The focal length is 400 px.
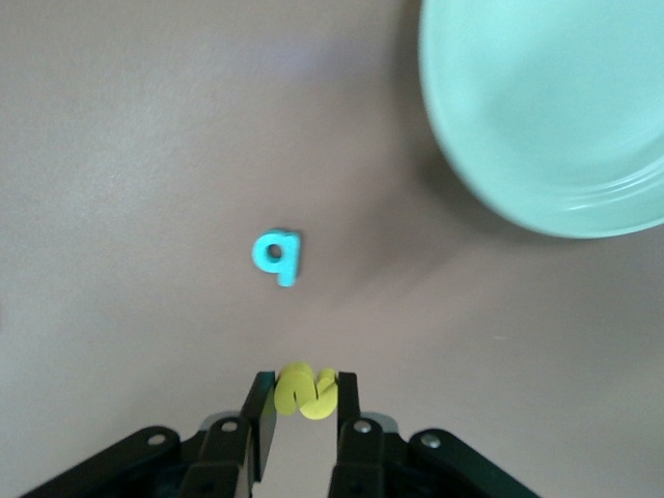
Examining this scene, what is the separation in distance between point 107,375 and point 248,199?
0.155 meters

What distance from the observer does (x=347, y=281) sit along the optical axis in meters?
0.244

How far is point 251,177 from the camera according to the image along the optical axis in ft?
0.717

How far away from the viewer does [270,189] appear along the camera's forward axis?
221 mm

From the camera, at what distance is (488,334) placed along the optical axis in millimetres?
263

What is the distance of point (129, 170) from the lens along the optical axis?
21.4 centimetres

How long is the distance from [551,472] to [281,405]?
0.278 metres

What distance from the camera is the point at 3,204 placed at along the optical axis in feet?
0.716

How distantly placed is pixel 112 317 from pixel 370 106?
7.83 inches

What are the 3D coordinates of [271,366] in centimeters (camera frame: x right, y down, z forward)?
(-4.2, 7.7, 26.5)

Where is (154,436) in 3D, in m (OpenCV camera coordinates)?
(-0.050, 0.051, 0.110)

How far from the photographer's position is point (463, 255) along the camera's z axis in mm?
241

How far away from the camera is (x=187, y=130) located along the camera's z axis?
20.8 centimetres

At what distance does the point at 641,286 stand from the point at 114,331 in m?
0.336

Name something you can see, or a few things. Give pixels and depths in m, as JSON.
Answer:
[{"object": "green plate", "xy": [550, 115], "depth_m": 0.206}]

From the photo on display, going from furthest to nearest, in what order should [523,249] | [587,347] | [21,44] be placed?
[587,347] > [523,249] > [21,44]

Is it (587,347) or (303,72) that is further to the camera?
(587,347)

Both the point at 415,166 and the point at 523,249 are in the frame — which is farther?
the point at 523,249
